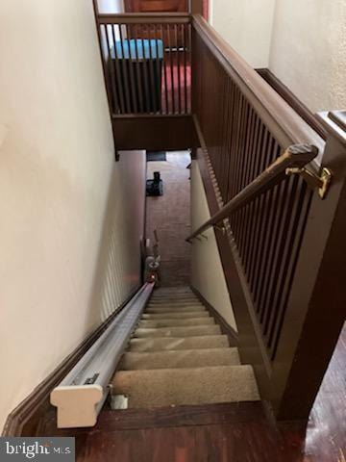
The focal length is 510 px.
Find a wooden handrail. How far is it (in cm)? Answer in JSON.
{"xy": [259, 93], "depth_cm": 236.5}
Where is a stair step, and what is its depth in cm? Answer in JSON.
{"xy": [186, 385], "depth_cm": 256.4}
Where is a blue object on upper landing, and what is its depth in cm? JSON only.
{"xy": [137, 49], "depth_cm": 449.5}
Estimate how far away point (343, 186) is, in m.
1.675
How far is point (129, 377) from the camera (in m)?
2.597
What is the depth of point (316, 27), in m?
3.974
